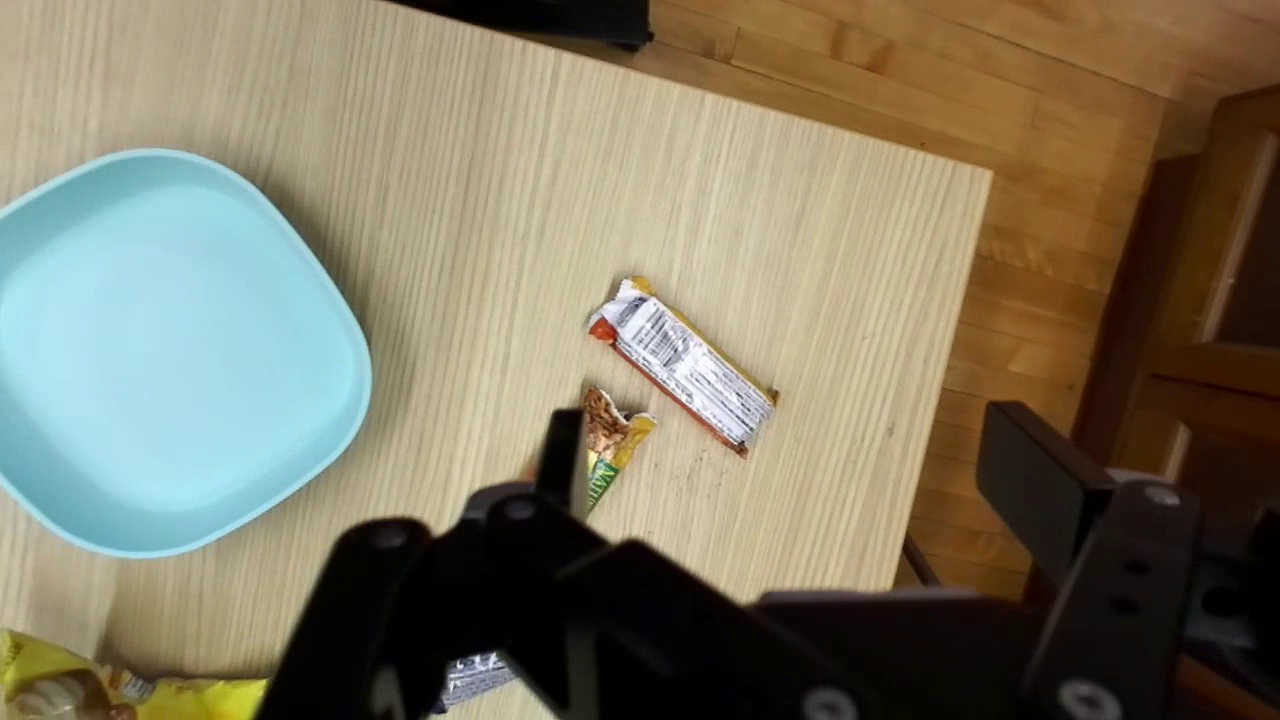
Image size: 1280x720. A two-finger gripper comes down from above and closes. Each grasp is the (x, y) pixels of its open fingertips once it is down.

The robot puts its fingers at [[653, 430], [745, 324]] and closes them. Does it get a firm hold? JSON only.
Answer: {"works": true}

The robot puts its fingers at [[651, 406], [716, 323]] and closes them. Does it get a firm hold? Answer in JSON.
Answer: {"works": true}

